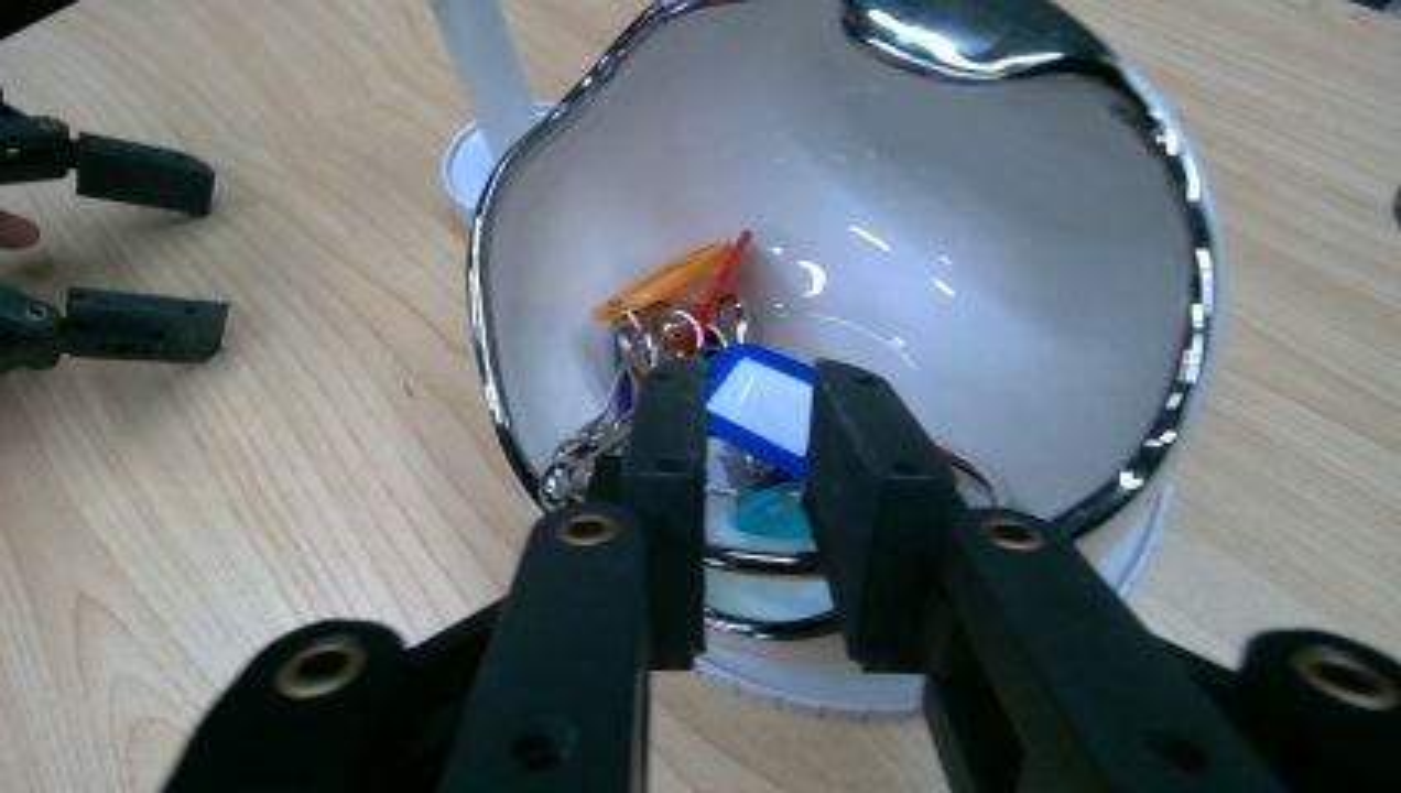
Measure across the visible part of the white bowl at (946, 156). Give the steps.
Actual size ≈ 12.5 cm
Edge pixels: (485, 199), (1212, 314)
Size in the image = √((1212 − 485)² + (314 − 199)²) = 736 px
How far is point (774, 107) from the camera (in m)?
0.164
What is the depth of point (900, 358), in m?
0.178
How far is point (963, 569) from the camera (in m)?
0.069
